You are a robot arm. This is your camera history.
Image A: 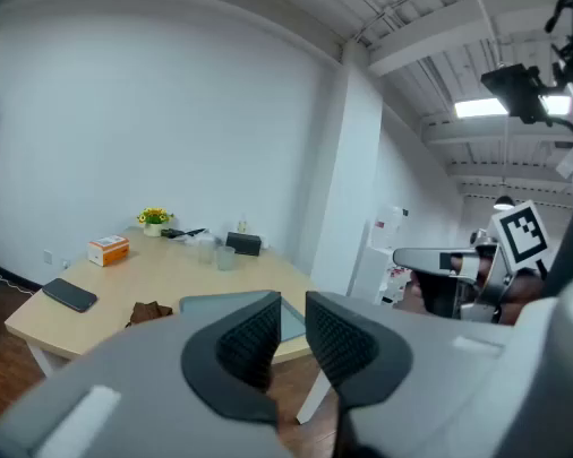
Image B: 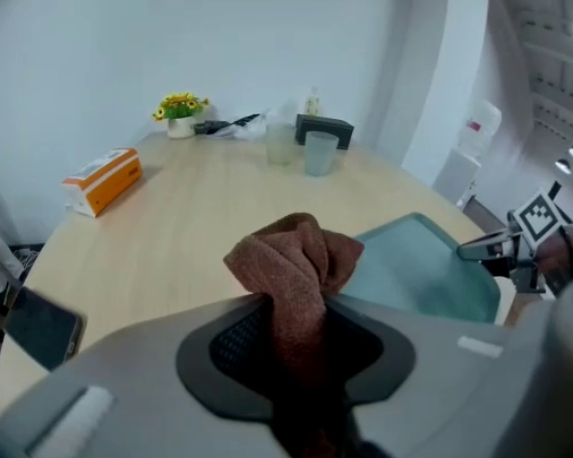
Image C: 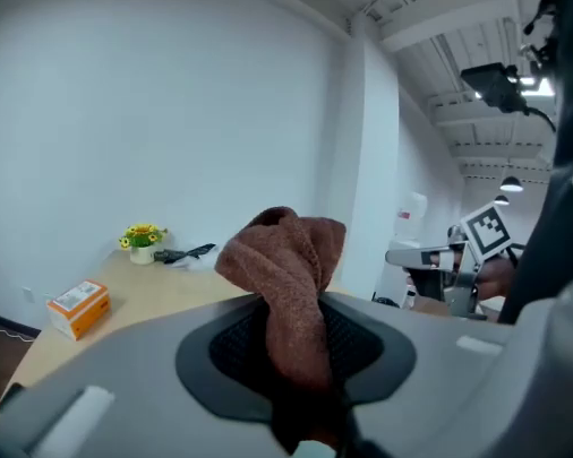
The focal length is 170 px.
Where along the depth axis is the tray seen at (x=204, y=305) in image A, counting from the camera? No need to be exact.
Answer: Maybe 48 centimetres.
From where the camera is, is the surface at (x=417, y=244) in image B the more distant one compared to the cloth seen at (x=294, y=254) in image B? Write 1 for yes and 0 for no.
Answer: 1
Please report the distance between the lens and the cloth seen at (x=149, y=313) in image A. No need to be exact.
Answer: Close to 34 centimetres.
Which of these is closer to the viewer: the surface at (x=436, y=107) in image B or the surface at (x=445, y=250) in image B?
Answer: Should be the surface at (x=445, y=250) in image B.
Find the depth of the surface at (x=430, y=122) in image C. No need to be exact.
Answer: It's about 190 centimetres away.
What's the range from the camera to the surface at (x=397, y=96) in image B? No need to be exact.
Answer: Looks like 72 centimetres.
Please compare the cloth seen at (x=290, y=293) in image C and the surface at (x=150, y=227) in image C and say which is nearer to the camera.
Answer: Closer: the cloth seen at (x=290, y=293) in image C
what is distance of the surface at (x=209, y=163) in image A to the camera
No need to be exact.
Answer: 107 centimetres or so.
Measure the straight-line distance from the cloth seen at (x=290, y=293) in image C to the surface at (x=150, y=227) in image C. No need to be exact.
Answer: Around 81 centimetres, point to point.
